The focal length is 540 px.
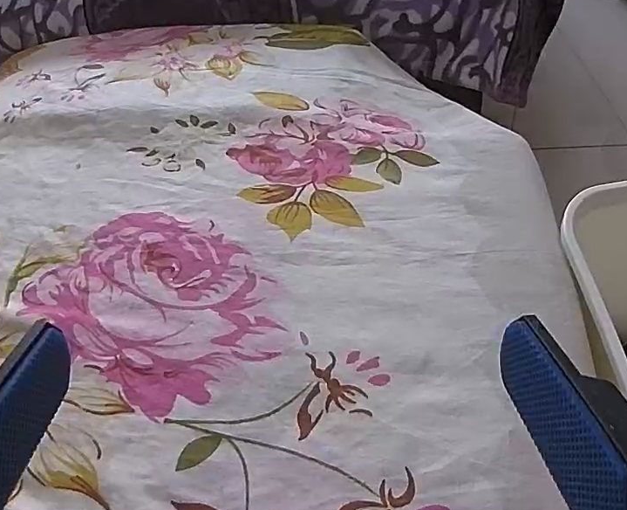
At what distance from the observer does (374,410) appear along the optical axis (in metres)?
0.256

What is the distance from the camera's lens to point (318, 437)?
0.250 m

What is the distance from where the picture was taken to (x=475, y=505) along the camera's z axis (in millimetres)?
218

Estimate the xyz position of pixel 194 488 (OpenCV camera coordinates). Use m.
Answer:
(-0.054, 0.113, 0.236)

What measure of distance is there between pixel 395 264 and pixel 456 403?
95 millimetres

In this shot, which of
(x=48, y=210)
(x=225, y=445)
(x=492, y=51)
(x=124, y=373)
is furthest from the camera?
(x=492, y=51)

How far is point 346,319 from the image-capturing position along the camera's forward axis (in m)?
0.294

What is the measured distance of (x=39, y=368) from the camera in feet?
0.304

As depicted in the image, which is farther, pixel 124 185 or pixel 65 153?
pixel 65 153

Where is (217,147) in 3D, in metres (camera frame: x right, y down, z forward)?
(-0.074, -0.082, 0.402)

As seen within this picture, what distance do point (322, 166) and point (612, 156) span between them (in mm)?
577

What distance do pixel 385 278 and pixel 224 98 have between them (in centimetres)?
22.3

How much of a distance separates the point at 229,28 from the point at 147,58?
0.099 meters

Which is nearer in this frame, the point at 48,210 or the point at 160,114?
the point at 48,210

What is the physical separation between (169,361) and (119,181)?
0.560 ft

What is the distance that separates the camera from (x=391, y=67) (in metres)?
0.491

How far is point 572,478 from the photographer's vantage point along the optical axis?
0.081 metres

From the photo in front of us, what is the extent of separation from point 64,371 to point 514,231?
0.280m

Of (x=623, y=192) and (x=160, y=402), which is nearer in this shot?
(x=160, y=402)

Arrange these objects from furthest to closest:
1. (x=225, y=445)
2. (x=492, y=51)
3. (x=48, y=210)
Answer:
1. (x=492, y=51)
2. (x=48, y=210)
3. (x=225, y=445)

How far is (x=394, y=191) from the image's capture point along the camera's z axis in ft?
1.153

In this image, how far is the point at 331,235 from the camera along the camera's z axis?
33.4 cm

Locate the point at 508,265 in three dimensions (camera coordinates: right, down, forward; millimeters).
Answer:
(114, 8, 302)
